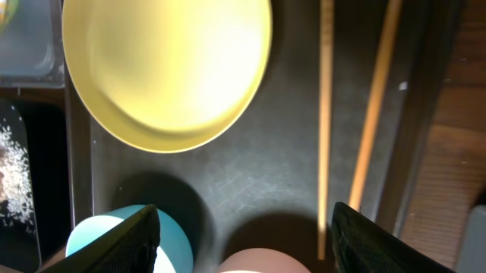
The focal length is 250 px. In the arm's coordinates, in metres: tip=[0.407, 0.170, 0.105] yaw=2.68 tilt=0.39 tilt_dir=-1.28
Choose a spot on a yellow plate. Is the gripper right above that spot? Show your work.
Yellow plate: pixel (168, 56)
Going straight down, the gripper lands at: (278, 159)
Error right in the picture ~ -0.096 m
Error up in the picture ~ 0.085 m
Picture right, in the arm's axes = (cos(yaw), sin(yaw)) = (cos(2.68), sin(2.68)) = (-0.895, 0.445)
Picture up, in the arm's axes = (-sin(yaw), cos(yaw)) = (-0.445, -0.895)
Move = error right * picture right + error up * picture up = -0.096 * (-0.895, 0.445) + 0.085 * (-0.445, -0.895) = (0.048, -0.119) m
Goal = tip + move = (0.407, 0.170) + (0.048, -0.119) = (0.455, 0.051) m
Length of the move = sqrt(0.048**2 + (-0.119)**2) = 0.128 m
Lined up (within 0.02 m)? 0.128 >= 0.02, so no
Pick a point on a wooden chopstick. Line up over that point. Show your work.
Wooden chopstick: pixel (392, 15)
Going straight down, the gripper lands at: (278, 159)
Error right in the picture ~ 0.073 m
Error up in the picture ~ 0.104 m
Picture right, in the arm's axes = (cos(yaw), sin(yaw)) = (cos(2.68), sin(2.68)) = (-0.895, 0.445)
Picture up, in the arm's axes = (-sin(yaw), cos(yaw)) = (-0.445, -0.895)
Move = error right * picture right + error up * picture up = 0.073 * (-0.895, 0.445) + 0.104 * (-0.445, -0.895) = (-0.112, -0.061) m
Goal = tip + move = (0.407, 0.170) + (-0.112, -0.061) = (0.295, 0.109) m
Length of the move = sqrt((-0.112)**2 + (-0.061)**2) = 0.128 m
Lined up to begin with (within 0.02 m)? 0.128 >= 0.02, so no
